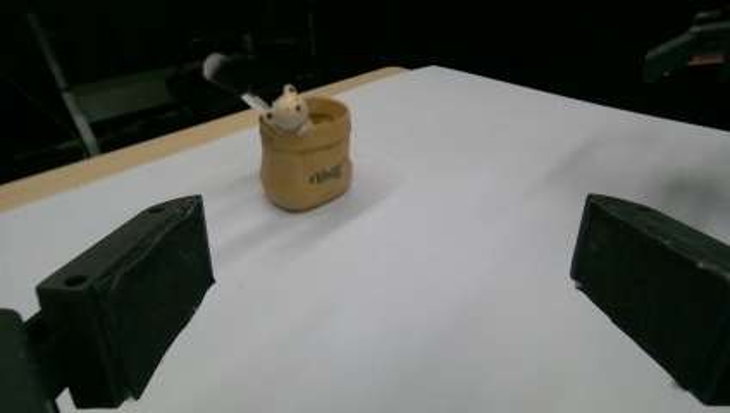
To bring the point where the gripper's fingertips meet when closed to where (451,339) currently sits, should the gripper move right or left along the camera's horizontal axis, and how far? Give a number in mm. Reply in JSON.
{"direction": "right", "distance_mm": 43}

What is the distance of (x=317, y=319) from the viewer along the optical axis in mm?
234

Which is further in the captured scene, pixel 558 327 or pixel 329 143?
pixel 329 143

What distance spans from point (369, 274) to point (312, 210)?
92 millimetres

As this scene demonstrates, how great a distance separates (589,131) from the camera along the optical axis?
47.6cm

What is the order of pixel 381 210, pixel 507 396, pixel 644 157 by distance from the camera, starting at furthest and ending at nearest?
pixel 644 157 → pixel 381 210 → pixel 507 396

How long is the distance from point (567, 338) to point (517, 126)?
0.33 metres

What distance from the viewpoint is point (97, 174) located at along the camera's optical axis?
413 mm

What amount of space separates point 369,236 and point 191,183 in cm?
19.0

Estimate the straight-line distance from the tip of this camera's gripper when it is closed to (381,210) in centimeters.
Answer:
21.9

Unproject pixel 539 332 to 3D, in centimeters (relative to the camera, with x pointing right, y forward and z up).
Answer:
(10.9, 22.8, -7.8)

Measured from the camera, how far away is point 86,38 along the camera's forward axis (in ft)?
4.68

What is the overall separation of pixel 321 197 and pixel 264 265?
0.08 metres

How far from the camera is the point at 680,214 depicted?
13.06 inches

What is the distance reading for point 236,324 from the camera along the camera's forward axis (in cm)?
23.0

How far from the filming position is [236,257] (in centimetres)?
27.9

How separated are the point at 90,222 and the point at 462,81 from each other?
1.860 ft

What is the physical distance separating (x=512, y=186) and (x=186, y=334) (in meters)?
0.31

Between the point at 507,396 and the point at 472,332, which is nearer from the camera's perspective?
the point at 507,396

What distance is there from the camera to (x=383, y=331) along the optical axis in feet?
0.75

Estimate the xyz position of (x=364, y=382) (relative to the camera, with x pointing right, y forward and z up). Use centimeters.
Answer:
(0.0, 20.0, -9.6)

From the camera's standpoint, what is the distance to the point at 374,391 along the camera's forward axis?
0.646 feet

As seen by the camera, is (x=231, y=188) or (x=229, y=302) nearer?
(x=229, y=302)

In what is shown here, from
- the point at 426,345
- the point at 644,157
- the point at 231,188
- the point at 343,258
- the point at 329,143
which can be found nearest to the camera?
the point at 426,345

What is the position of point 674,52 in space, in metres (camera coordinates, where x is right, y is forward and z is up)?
(0.251, 0.299, 0.124)

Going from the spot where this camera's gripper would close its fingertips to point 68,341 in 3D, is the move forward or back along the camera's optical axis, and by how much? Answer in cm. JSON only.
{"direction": "back", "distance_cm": 5.4}

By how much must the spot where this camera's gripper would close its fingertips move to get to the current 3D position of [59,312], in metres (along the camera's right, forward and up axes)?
(-0.058, -0.055, -0.010)
